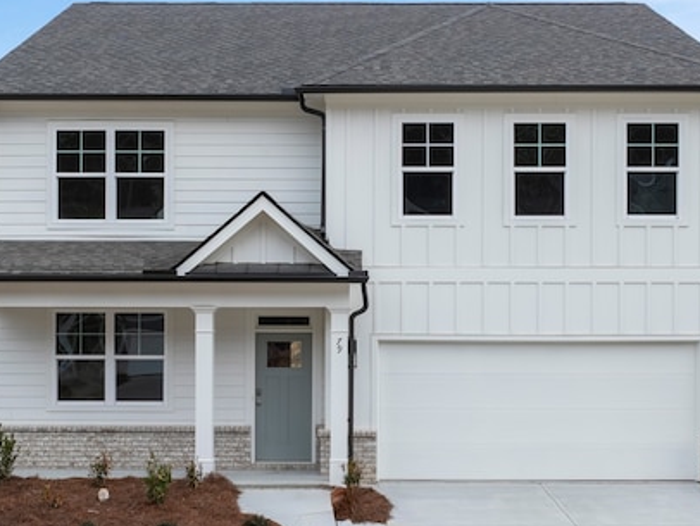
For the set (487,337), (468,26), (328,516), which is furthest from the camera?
(468,26)

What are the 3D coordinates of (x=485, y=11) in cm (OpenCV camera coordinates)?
(252, -467, 1431)

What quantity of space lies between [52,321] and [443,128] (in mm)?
6717

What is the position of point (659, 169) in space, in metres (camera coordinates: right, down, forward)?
(4.59, -1.37, 11.22)

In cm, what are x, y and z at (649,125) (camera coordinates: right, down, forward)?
(444, -204, 1128)

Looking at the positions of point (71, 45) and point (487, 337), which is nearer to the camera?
point (487, 337)

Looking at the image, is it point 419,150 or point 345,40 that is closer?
point 419,150

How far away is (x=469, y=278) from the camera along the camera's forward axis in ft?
36.3

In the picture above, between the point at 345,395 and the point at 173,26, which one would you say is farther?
the point at 173,26

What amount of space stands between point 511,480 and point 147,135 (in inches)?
305

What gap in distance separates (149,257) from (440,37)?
605 centimetres

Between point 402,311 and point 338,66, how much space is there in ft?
14.7

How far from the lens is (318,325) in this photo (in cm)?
1151

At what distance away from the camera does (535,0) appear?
51.3 feet

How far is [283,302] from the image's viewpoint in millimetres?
10469

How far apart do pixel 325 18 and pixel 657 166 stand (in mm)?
7287

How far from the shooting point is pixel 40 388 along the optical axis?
11.5 m

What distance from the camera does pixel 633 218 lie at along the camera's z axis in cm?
1112

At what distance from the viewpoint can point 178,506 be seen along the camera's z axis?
903cm

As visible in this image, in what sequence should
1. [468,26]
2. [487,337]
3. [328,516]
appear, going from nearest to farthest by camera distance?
[328,516]
[487,337]
[468,26]

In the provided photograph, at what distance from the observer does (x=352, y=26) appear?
48.4 ft

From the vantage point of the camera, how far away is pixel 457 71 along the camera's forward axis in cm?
1135

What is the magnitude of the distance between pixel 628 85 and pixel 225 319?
269 inches
